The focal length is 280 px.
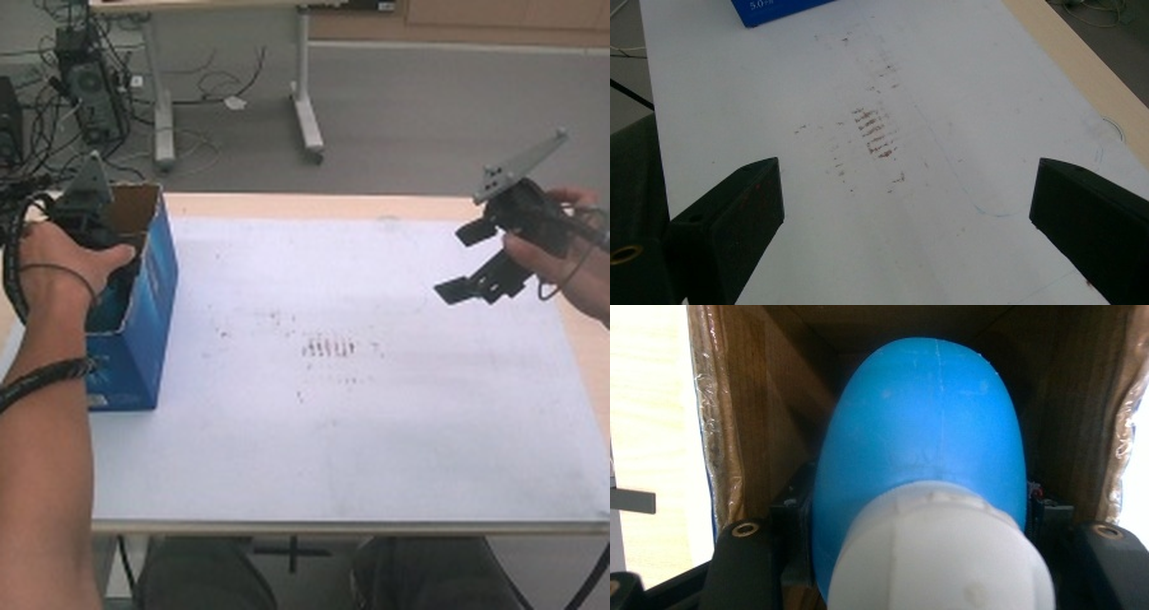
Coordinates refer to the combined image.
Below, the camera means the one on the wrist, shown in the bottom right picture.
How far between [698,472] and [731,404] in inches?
8.97

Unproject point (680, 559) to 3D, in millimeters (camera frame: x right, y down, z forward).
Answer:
(-201, 103, 276)

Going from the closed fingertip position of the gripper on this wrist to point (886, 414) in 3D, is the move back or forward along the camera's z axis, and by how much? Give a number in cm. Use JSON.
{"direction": "back", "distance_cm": 4.5}

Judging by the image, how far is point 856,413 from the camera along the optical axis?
0.071 metres

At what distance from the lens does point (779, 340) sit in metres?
0.083

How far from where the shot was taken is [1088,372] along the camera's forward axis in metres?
0.073

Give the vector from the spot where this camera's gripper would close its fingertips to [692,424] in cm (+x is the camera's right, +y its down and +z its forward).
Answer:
(-17.9, -3.8, 13.5)

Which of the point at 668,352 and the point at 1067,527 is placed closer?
the point at 1067,527

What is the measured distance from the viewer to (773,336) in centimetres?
8.3

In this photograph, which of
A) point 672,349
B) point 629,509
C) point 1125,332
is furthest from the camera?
point 629,509

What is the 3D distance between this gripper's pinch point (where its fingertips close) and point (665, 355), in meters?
0.256

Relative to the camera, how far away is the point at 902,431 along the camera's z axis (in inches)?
2.67

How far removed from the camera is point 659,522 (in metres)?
0.272

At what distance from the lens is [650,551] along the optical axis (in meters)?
0.278

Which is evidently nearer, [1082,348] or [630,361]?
[1082,348]

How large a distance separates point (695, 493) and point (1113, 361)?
0.306m

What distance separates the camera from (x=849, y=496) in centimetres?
7.1

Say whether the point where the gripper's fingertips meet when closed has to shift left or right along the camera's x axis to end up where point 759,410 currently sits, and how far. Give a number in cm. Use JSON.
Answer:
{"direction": "left", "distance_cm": 4.2}

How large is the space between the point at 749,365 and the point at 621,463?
11.05 inches

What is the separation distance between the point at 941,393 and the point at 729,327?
0.056 metres

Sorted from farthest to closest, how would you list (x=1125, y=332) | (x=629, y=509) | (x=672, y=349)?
(x=629, y=509), (x=672, y=349), (x=1125, y=332)

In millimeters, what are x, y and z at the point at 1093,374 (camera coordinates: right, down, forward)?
(56, -22, 71)

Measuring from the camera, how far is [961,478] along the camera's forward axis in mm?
69

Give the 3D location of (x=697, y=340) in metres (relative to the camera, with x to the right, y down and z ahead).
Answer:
(-0.041, -0.026, 0.061)

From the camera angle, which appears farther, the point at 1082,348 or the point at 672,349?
the point at 672,349

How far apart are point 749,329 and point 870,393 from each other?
0.136 feet

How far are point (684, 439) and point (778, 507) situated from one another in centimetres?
24.0
